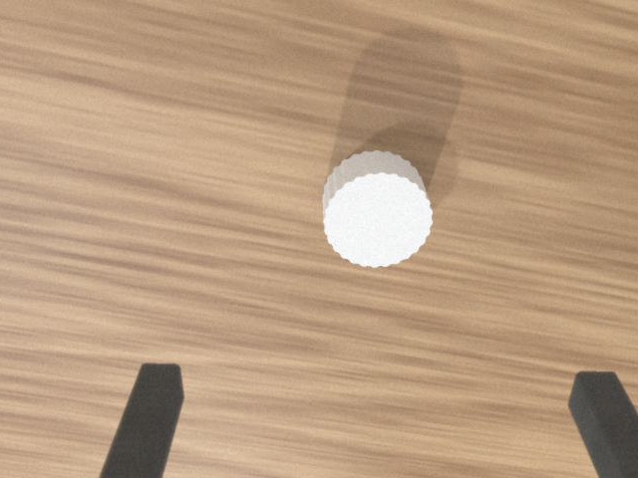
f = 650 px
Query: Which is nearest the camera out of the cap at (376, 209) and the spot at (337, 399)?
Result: cap at (376, 209)
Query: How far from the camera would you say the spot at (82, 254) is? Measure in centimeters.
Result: 24.3
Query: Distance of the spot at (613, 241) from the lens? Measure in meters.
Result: 0.244
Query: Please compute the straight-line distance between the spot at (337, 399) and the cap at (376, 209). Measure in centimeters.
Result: 10.6
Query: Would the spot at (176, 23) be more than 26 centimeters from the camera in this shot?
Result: Nope.
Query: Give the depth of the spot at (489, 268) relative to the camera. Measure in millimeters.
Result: 250
